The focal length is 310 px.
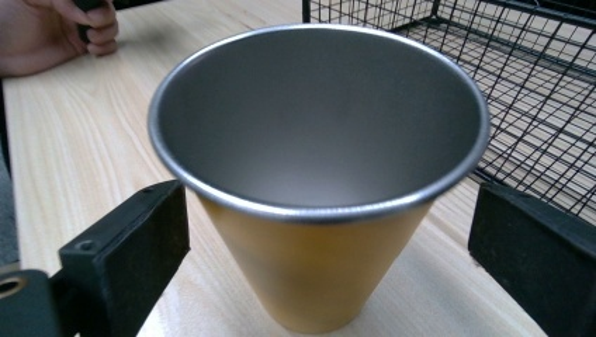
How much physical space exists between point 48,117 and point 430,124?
31.0 cm

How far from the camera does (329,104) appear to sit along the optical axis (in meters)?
0.124

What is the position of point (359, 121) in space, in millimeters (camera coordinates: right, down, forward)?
(25, -19, 123)

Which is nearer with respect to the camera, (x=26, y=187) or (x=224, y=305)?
(x=224, y=305)

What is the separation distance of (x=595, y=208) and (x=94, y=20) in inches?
17.35

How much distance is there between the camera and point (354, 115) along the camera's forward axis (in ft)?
0.404

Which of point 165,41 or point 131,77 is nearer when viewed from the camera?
point 131,77

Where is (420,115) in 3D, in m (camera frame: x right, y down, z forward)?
(0.041, -0.017, 0.100)

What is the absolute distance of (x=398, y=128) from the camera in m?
0.111

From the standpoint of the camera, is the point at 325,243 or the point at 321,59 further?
the point at 321,59

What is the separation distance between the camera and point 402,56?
10.1 cm

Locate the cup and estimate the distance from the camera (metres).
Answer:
[316,211], 0.053 metres

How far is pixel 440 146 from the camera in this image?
0.296 ft

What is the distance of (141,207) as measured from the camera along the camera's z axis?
7.3cm

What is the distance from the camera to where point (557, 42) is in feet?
1.141

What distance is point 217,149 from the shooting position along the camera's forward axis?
0.110 meters

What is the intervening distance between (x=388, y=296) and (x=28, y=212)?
8.82 inches

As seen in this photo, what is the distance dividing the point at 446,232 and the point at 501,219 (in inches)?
4.38
